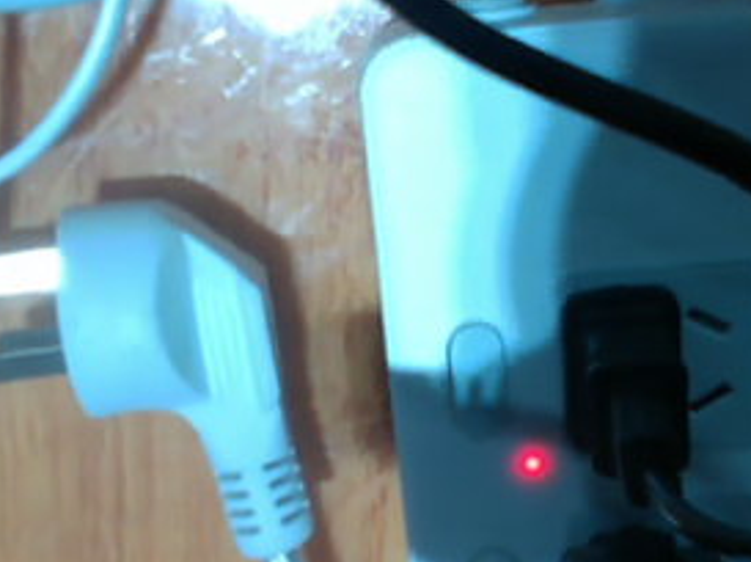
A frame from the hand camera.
### Give me the longest visible dimension of the black plug at 617,320.
(A) 0.075 m (B) 0.164 m (C) 0.034 m (D) 0.361 m
C

